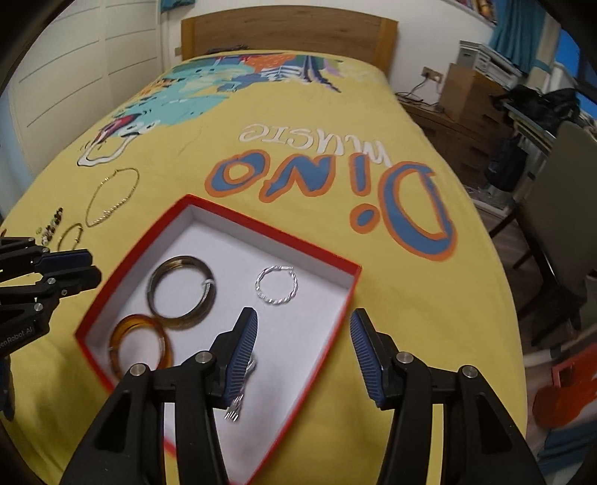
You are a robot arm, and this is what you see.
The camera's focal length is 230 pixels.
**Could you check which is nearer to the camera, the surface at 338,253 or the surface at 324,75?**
The surface at 338,253.

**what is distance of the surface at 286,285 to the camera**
212 mm.

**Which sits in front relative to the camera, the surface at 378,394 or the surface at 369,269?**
The surface at 378,394.

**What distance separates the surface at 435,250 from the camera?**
249 mm.

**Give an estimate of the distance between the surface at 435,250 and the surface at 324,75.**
1029 mm.

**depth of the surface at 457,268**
238 mm.

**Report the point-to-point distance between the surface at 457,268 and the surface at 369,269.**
125 mm.

